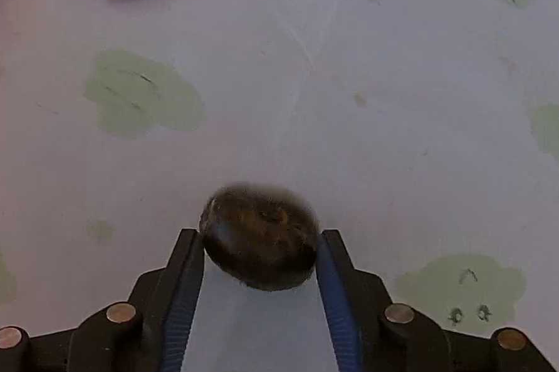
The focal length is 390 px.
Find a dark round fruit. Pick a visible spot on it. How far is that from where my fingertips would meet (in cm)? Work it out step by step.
Where the fingertips would meet: pixel (262, 243), depth ≈ 12.9 cm
Dark round fruit: pixel (258, 232), depth ≈ 10.7 cm
Ahead = object depth - fingertip depth = 10.7 - 12.9 = -2.2 cm
Right of the fingertips ≈ -0.1 cm
Down from the fingertips ≈ -1.0 cm
Straight-line distance = √(ahead² + right² + down²) = √((-2.2)² + (-0.1)² + (-1.0)²) = 2.4 cm
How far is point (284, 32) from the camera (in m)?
0.19
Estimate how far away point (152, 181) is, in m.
0.16
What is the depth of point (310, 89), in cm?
17.8
